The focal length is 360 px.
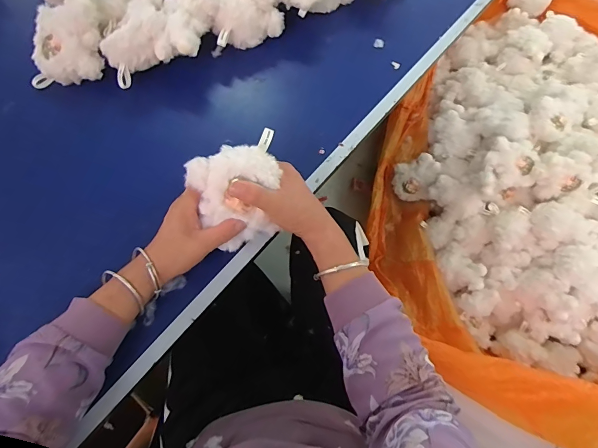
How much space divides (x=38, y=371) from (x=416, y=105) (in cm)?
99.1

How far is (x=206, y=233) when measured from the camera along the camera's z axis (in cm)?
41.1

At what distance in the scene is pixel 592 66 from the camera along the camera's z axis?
3.209ft

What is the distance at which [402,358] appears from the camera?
394 millimetres

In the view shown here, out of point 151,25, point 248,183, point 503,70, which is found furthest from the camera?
point 503,70

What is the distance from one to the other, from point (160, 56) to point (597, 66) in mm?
1075

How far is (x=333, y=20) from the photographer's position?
1.992 feet

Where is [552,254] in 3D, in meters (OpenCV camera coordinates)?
(0.569, 0.069, 0.850)

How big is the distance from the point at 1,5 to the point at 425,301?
40.59 inches

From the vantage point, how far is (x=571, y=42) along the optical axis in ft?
3.481

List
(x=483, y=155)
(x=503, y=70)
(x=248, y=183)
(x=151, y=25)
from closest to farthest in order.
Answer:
(x=248, y=183) → (x=151, y=25) → (x=483, y=155) → (x=503, y=70)

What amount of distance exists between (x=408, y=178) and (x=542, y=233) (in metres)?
0.316

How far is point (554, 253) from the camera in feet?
2.775

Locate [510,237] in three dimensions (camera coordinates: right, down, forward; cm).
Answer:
(48.4, 3.1, 86.2)

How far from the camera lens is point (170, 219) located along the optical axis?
408 millimetres

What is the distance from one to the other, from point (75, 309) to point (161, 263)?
10.8 cm

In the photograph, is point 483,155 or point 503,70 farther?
point 503,70

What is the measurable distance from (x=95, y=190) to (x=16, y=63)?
0.695 feet

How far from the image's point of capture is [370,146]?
1.066m

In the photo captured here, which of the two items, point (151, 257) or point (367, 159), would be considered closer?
point (151, 257)

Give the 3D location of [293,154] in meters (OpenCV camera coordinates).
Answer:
(-0.010, -0.112, 0.579)

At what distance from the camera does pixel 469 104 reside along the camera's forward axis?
3.323 ft

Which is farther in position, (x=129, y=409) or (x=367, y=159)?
(x=367, y=159)
